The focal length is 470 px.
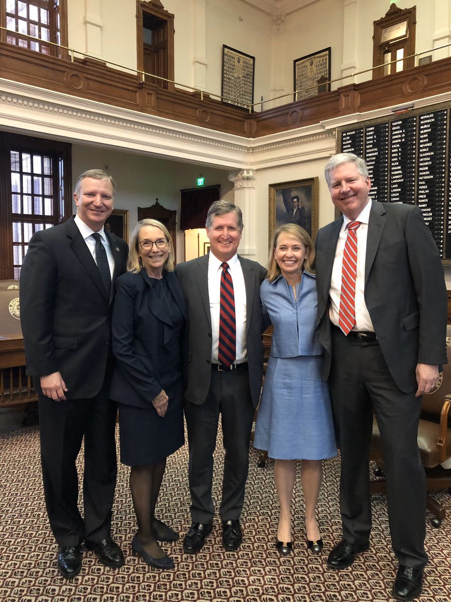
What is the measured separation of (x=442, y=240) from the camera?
26.3 ft

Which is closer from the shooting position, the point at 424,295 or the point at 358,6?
the point at 424,295

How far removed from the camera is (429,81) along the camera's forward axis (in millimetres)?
8172

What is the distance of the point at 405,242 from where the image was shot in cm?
229

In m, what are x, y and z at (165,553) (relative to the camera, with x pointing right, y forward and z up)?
(-0.33, 2.60, -1.40)

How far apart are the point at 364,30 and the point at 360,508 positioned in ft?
41.7

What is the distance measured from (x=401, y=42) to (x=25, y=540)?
500 inches

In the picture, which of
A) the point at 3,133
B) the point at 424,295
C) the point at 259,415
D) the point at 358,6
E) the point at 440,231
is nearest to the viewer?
the point at 424,295

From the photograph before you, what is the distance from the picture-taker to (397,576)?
92.4 inches

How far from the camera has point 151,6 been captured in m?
11.5

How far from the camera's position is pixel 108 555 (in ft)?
8.35

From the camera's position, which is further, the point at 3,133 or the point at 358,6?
the point at 358,6

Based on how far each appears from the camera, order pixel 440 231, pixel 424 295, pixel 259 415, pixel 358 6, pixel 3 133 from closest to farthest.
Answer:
pixel 424 295 → pixel 259 415 → pixel 440 231 → pixel 3 133 → pixel 358 6

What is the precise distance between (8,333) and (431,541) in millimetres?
4343

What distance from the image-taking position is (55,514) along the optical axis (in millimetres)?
2514

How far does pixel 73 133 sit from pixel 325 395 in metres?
7.46

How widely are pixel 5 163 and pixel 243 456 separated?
9.78 m

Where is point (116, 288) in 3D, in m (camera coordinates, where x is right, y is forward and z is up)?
(-0.58, 2.46, 0.06)

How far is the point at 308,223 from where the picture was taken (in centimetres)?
1049

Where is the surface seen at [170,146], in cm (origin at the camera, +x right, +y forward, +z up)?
(-115, 970, 321)

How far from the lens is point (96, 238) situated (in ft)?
8.25

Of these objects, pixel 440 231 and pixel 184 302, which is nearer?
pixel 184 302

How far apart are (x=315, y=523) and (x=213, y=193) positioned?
10918 mm
